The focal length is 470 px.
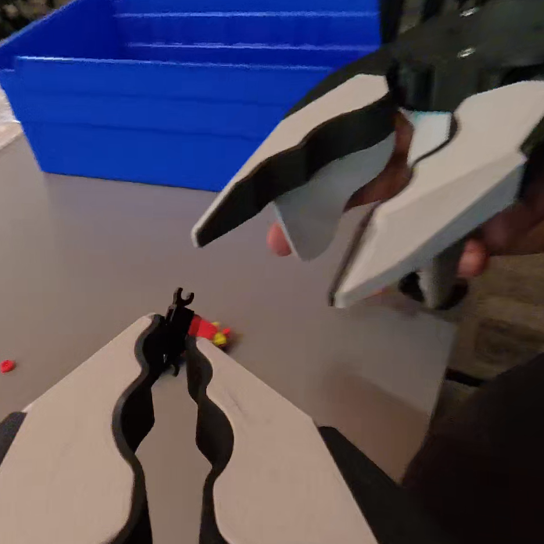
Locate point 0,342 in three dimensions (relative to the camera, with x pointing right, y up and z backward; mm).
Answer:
(-182, -47, -282)

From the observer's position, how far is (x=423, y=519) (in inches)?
2.91

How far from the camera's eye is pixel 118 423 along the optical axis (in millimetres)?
85

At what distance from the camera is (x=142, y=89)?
380 millimetres

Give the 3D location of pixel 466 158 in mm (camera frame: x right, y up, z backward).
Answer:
(52, 28, -158)

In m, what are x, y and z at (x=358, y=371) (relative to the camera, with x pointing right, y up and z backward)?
(0.047, -0.062, -0.279)

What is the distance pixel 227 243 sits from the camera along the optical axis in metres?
0.37

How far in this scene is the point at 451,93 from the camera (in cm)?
20.9

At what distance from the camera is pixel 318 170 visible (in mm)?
205

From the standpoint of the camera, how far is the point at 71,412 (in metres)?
0.09

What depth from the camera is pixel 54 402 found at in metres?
0.09

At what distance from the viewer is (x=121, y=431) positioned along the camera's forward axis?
0.275 feet
